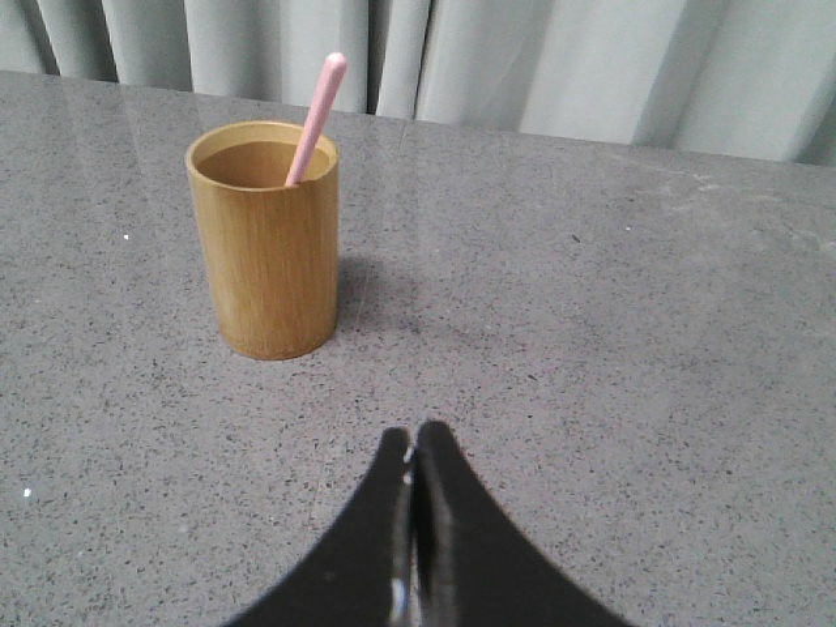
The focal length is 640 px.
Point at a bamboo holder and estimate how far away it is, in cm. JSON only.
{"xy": [268, 234], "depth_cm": 34.6}
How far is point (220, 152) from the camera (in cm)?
37.6
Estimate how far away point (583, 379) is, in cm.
42.5
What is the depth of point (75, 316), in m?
0.430
